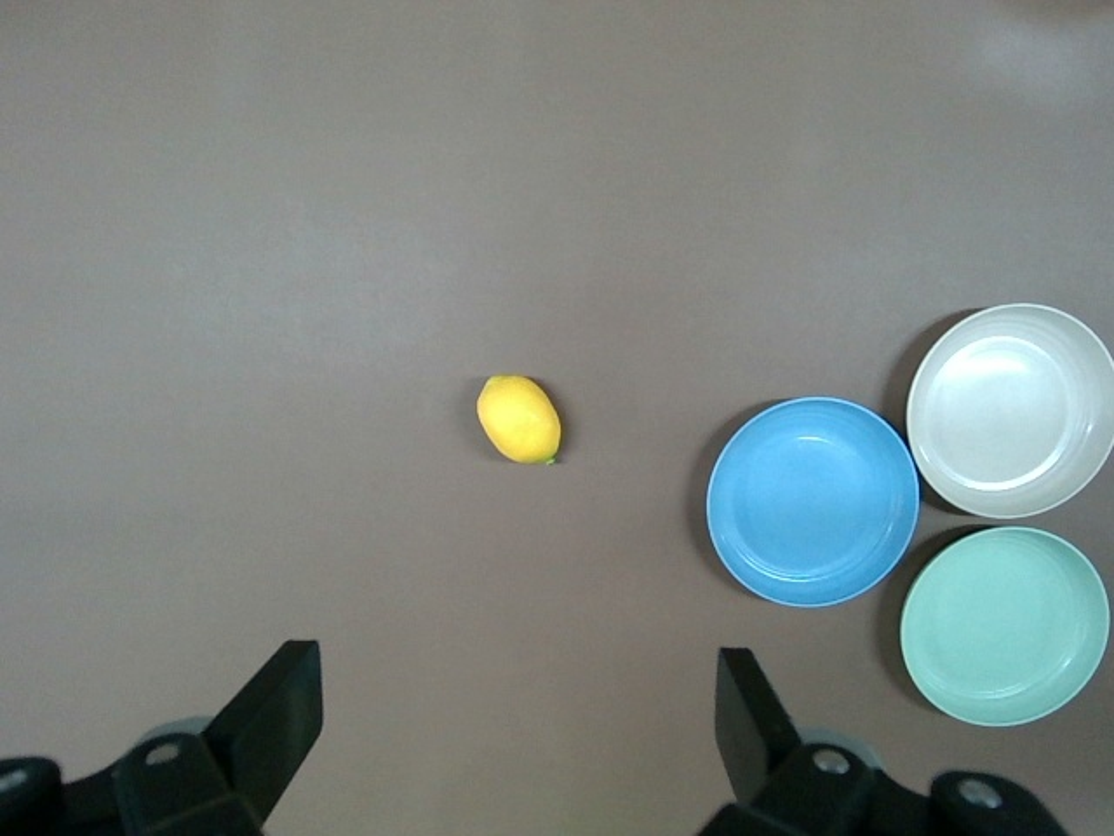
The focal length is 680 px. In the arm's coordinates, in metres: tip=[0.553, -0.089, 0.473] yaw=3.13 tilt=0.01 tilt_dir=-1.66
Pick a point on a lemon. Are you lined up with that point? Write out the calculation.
Lemon: pixel (519, 422)
Spot straight below the gripper: (551, 456)
Offset right in the image ≈ -0.026 m
Offset up in the image ≈ 0.034 m
Image right, in the arm's axes = (cos(yaw), sin(yaw)) = (cos(3.13), sin(3.13)) = (-1.000, 0.012)
Image up, in the arm's axes = (-sin(yaw), cos(yaw)) = (-0.012, -1.000)
Move = offset right × image right + offset up × image up = -0.026 × (-1.000, 0.012) + 0.034 × (-0.012, -1.000) = (0.026, -0.034) m
Target = tip + move = (0.553, -0.089) + (0.026, -0.034) = (0.579, -0.123) m
Length of the move = √(0.026² + (-0.034)²) = 0.043 m
Lined up (within 0.02 m)? 0.043 ≥ 0.02, so no
